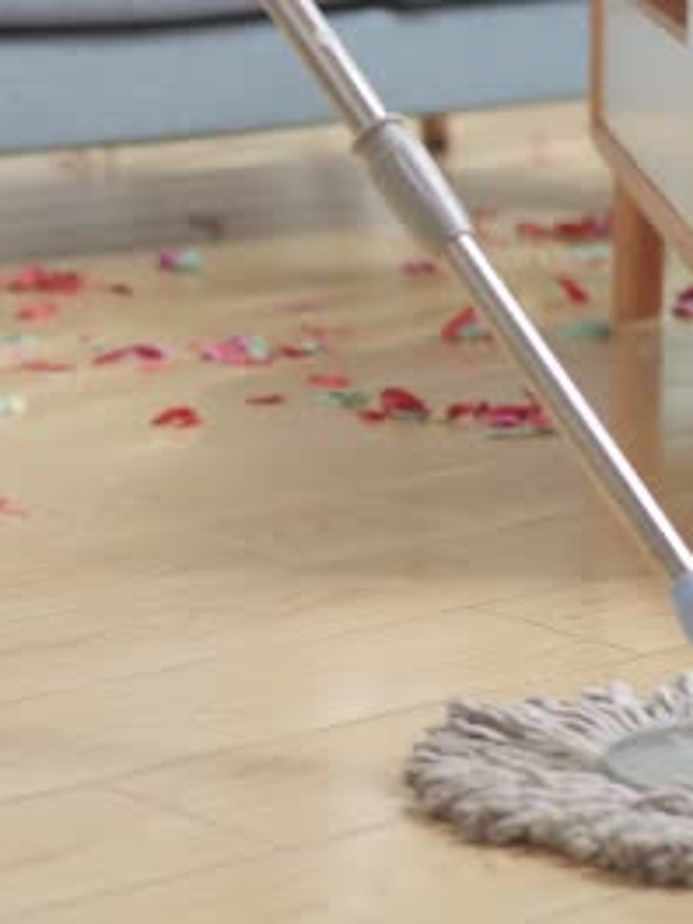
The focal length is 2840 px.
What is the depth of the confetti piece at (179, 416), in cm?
223.6
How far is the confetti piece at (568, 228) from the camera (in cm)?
314.1
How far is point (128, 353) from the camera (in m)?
2.514
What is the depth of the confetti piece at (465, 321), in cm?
256.6
